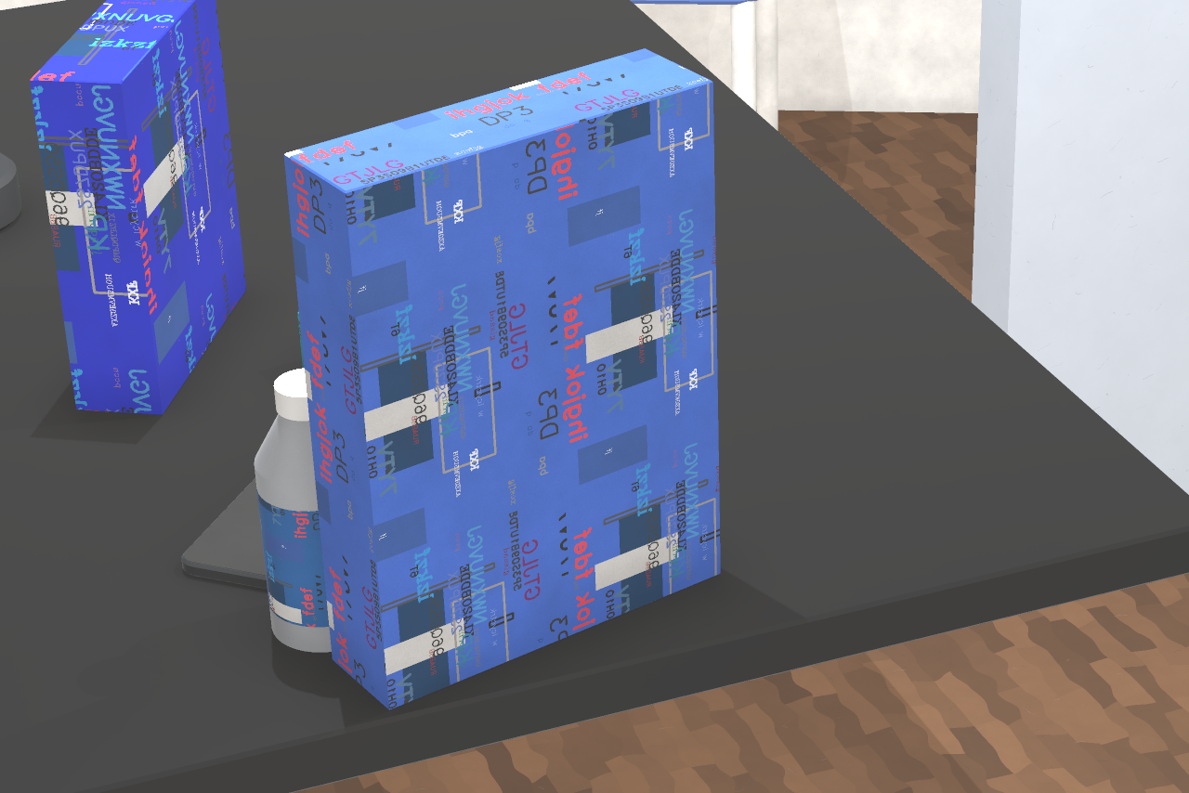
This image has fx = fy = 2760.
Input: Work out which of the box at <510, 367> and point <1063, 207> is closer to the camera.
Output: the box at <510, 367>
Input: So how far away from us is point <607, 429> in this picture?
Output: approximately 4.4 feet
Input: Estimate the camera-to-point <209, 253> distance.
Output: approximately 5.5 feet
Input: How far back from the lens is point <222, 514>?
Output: approximately 4.9 feet
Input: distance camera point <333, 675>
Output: approximately 4.5 feet
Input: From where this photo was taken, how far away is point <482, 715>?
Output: approximately 4.4 feet
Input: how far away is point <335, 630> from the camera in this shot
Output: approximately 4.4 feet
